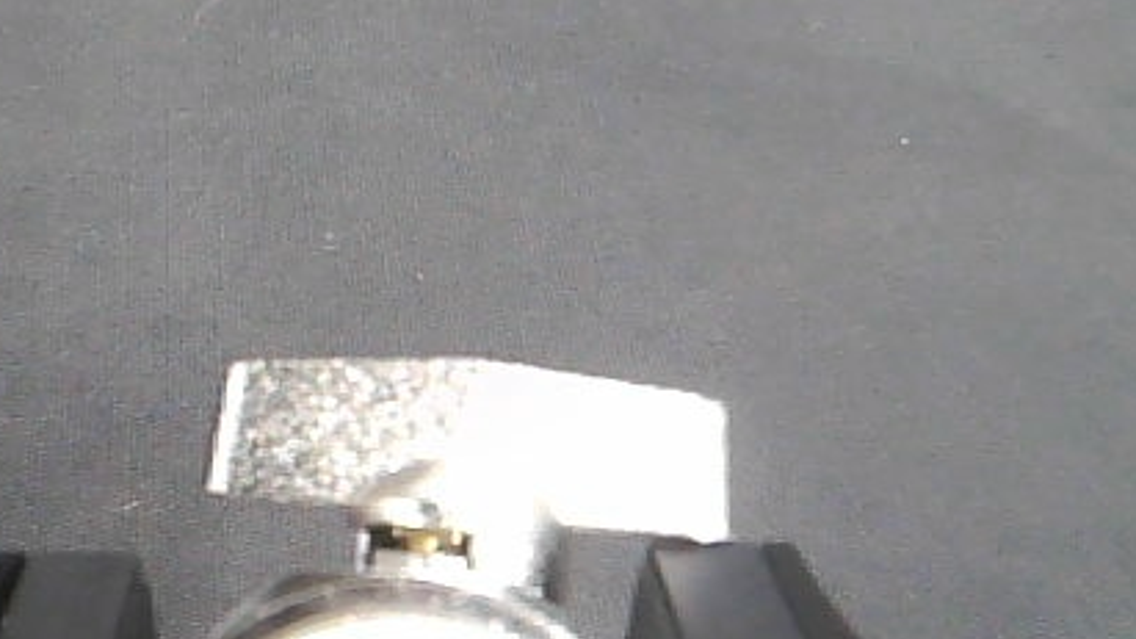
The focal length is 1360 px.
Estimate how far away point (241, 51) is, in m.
0.587
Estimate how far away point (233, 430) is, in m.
0.137
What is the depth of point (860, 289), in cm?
51.0
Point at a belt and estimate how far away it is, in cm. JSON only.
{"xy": [485, 1], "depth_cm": 60.6}
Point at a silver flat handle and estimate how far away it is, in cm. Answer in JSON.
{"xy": [471, 443], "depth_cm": 12.8}
